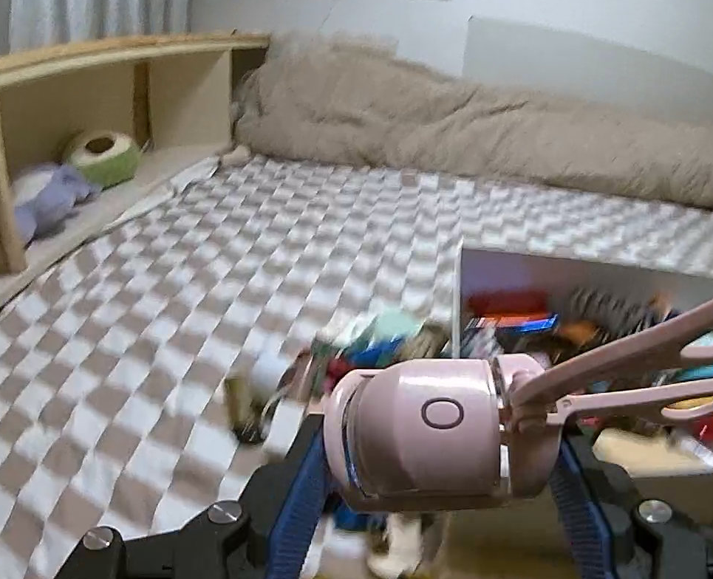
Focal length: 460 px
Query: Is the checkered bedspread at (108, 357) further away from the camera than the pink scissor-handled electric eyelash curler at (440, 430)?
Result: yes
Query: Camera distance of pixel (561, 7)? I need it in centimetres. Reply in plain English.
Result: Pixel (561, 7) lies at roughly 102.9 centimetres from the camera.
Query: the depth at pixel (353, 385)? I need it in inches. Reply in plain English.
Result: The distance from the camera to pixel (353, 385) is 4.5 inches.
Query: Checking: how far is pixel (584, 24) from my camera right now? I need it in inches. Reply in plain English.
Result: Along the camera's viewing axis, pixel (584, 24) is 40.8 inches out.
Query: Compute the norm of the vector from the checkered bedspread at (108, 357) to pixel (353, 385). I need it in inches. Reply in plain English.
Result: Straight-line distance, the checkered bedspread at (108, 357) to pixel (353, 385): 15.1 inches.
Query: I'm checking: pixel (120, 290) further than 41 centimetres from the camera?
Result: yes
